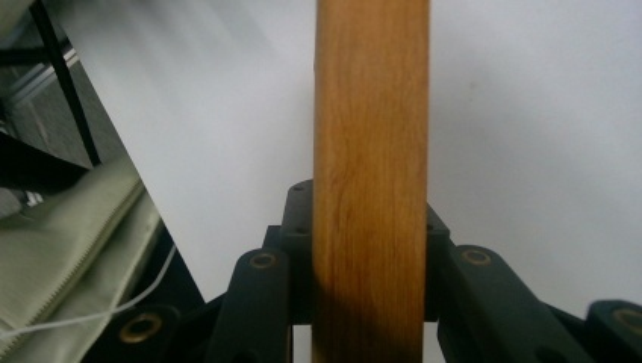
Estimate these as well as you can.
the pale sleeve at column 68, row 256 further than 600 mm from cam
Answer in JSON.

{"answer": false}

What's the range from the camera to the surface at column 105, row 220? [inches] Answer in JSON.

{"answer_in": 11.0}

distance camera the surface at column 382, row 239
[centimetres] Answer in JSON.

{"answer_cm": 7.0}

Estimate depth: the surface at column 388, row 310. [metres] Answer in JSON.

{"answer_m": 0.069}

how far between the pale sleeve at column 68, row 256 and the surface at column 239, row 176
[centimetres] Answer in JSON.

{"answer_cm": 17.3}

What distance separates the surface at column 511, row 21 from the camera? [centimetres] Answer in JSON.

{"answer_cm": 18.2}

